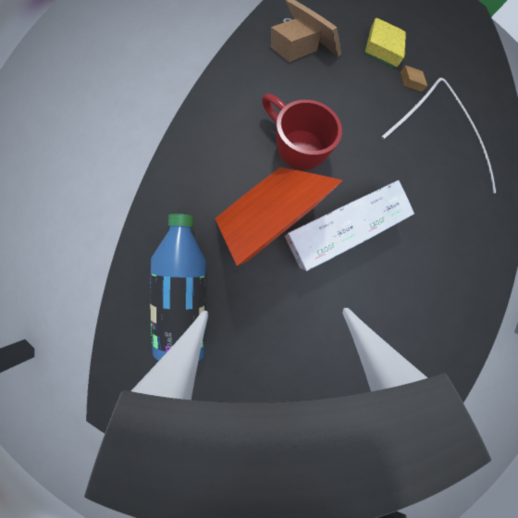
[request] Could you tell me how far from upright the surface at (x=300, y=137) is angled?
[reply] About 90°.
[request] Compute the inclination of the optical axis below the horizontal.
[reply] About 88°.
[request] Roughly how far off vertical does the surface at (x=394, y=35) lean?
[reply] About 90°.
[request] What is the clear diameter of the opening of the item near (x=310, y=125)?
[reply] About 6.4 cm.
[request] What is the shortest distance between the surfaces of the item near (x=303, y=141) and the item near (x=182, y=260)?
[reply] About 12.8 cm.
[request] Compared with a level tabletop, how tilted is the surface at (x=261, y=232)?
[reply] About 60°.
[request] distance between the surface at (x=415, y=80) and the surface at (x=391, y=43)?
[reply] About 8.1 cm.
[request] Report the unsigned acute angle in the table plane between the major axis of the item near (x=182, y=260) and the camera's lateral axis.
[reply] About 87°.
